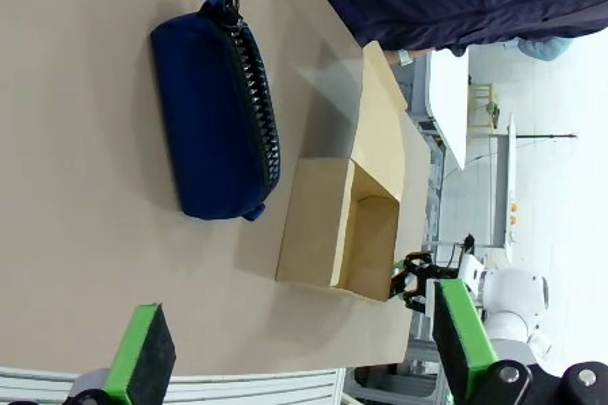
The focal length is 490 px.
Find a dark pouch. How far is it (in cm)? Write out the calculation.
Pixel: (213, 83)
Edges: (199, 12), (237, 216)
Size in the image = √((237 − 199)² + (216 − 12)²) = 208 px
Real size ≈ 20.2 cm
Depth = focal length × real size / size in the image = 490 × 20.2 / 208 = 47.6 cm
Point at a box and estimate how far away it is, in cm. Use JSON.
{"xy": [344, 201], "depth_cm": 66.0}
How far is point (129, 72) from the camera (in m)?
0.44
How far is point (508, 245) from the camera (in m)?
3.50
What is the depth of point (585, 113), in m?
4.08
